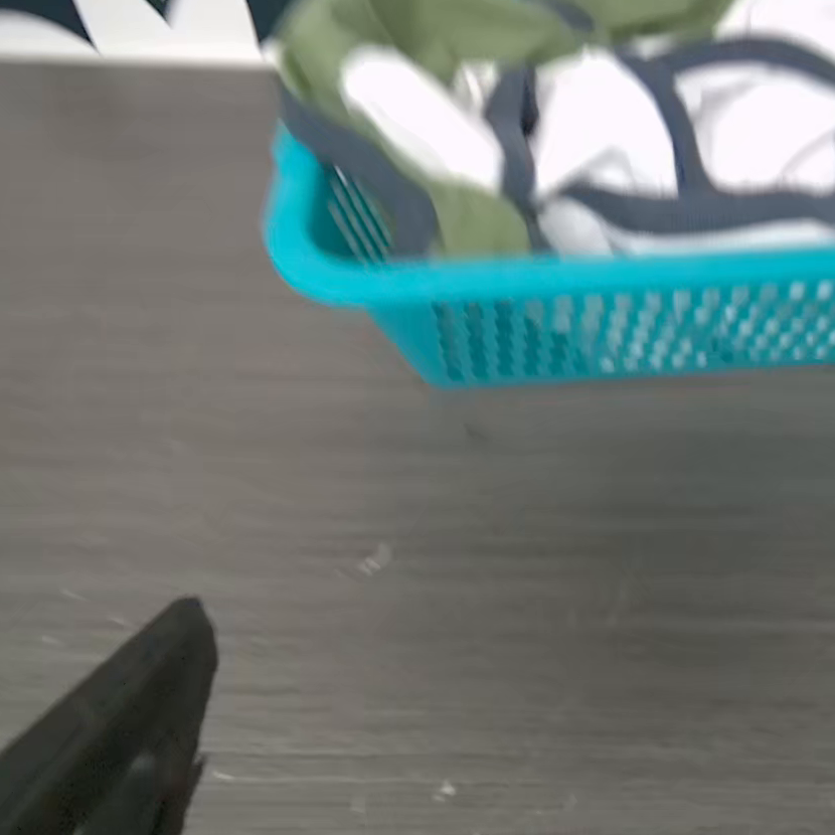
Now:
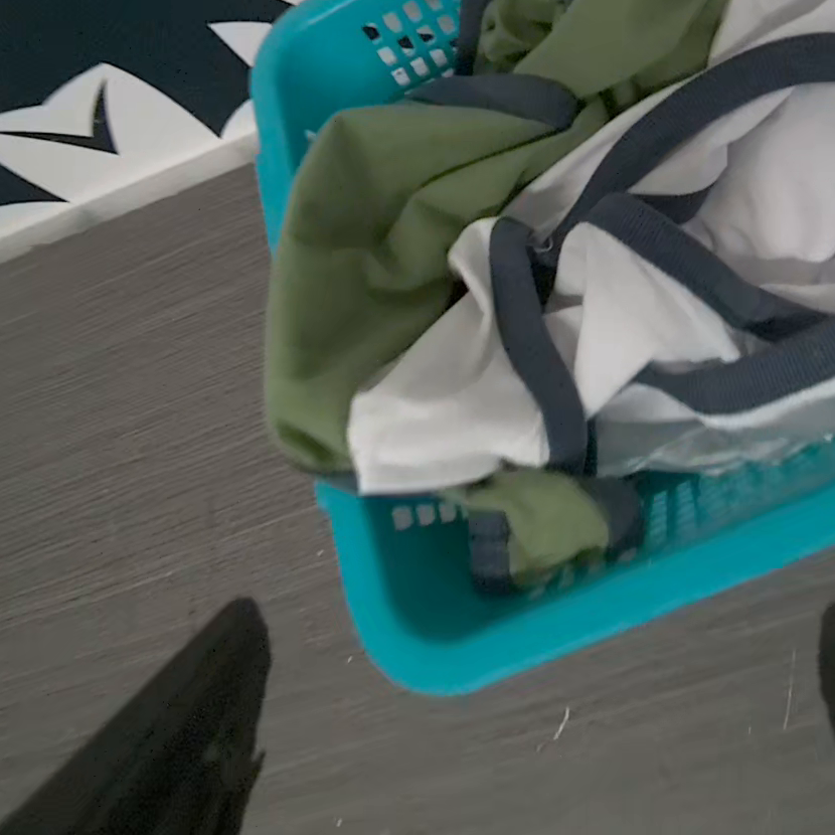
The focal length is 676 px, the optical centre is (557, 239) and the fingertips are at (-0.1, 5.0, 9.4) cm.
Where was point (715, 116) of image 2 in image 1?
[705, 64]
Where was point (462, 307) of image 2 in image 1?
[456, 101]
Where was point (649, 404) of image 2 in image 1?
[584, 221]
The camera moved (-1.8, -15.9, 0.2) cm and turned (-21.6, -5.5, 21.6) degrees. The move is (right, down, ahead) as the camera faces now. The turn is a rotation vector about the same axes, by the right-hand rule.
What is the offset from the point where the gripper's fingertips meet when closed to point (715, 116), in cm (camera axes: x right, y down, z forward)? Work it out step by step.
Same point in image 1: (705, 64)
Lens distortion: small
Corrected for the turn = (705, 64) rotated by (21.6, 5.5, -21.6) degrees = (664, -329)
Shift in y = -329 - 116 = -445 px
Pixels from centre = -329 - 239 = -568 px
Depth = (focal length × move down - pixels from centre × move ahead) / shift = (676 × (-15.9) - (-568) × 0.2) / (-445) = (-10748.4 - (-113.6)) / (-445) = -10634.8 / (-445) = 23.9 cm
Right of the camera ≈ 5.6 cm
Down from the camera ≈ -4.1 cm
From the fingertips = (right, down, depth) - fingertips = (5.6, -4.1, 23.9) - (-0.1, 5.0, 9.4) = (5.7, -9.1, 14.5) cm
Would the fingertips close on that exact spot? no
